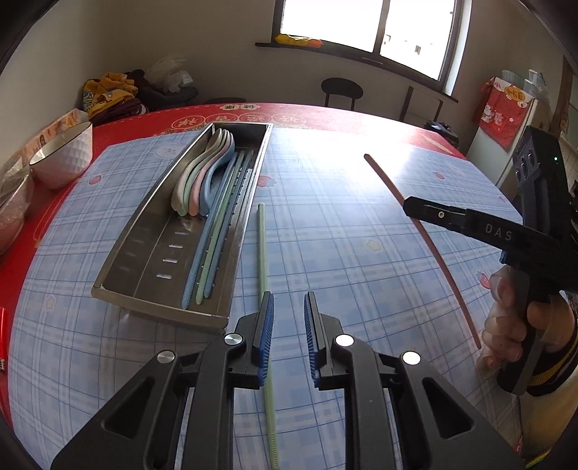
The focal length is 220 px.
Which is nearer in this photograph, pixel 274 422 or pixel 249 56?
pixel 274 422

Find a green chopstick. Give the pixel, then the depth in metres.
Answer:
[216, 234], 0.192 metres

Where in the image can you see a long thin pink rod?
(426,238)

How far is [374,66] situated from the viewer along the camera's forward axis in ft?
3.193

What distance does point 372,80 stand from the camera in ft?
3.431

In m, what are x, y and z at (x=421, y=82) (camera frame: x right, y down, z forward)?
(0.945, -1.112, 1.055)

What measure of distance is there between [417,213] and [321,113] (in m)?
0.440

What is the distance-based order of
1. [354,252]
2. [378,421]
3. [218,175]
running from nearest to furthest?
[378,421]
[354,252]
[218,175]

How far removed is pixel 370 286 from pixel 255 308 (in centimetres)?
9.6

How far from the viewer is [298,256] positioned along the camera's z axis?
0.621 ft

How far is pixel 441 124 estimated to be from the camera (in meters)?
1.058

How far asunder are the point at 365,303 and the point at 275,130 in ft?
1.103

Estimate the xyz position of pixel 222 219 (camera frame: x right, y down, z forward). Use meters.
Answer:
(-0.061, -0.020, 0.204)

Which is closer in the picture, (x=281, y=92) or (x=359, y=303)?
(x=359, y=303)

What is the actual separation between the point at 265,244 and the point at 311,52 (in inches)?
49.70

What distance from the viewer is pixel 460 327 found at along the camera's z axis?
0.150 metres

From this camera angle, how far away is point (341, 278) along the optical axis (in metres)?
0.178

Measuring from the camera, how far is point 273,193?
24.2 cm

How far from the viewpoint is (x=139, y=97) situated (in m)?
0.636
